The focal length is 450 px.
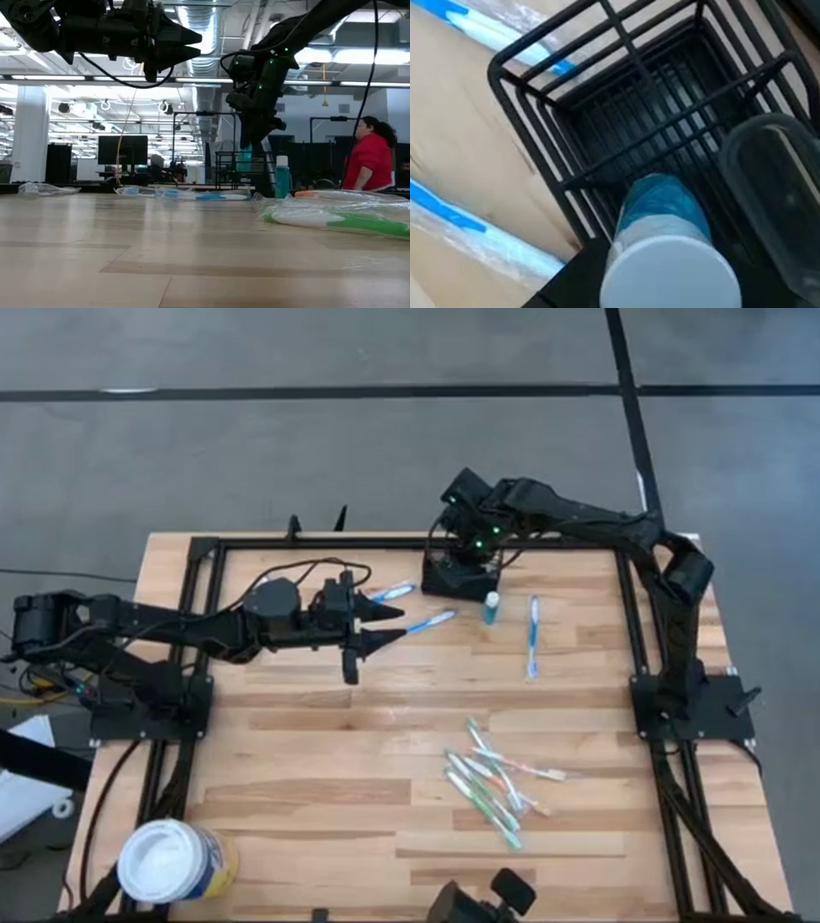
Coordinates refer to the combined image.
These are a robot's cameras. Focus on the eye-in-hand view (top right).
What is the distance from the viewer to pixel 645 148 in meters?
0.21

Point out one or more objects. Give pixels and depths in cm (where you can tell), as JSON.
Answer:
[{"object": "toothbrushing station", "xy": [681, 111]}, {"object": "blue white-capped tube", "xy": [669, 282], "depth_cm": 6.9}]

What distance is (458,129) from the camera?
22.9 centimetres

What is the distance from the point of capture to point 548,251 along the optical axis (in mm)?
220

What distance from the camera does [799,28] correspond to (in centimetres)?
21.0

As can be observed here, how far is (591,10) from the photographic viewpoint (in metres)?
0.22

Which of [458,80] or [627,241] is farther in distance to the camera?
[458,80]

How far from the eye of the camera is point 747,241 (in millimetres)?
197

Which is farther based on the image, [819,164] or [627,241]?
[819,164]

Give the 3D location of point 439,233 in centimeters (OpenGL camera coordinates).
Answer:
(-9.1, -4.1, -22.8)

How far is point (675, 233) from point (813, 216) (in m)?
0.06

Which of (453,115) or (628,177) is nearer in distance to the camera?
(628,177)

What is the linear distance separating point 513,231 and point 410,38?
114 millimetres

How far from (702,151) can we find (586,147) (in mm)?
54

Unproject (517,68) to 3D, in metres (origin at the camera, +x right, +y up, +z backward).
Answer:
(-0.049, 0.042, -0.227)

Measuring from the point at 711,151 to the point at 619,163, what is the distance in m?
0.04

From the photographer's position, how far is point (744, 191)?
4.80 inches

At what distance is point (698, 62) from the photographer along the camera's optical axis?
0.695ft
